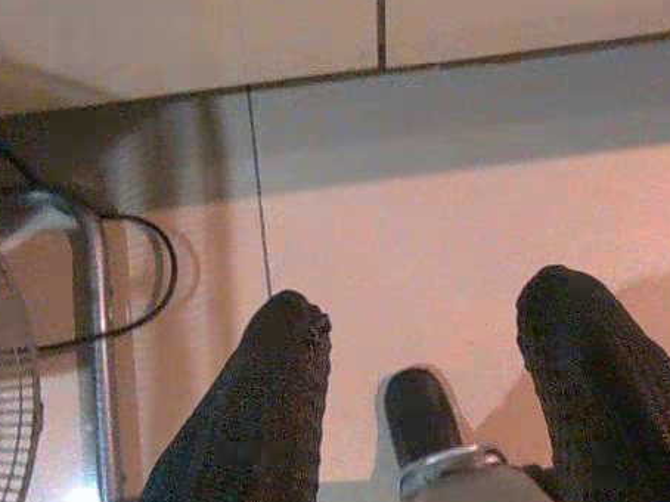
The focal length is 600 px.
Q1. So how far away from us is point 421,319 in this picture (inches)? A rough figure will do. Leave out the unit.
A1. 25

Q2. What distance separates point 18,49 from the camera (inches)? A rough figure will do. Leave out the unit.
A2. 20

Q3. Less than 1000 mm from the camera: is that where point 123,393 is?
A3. Yes

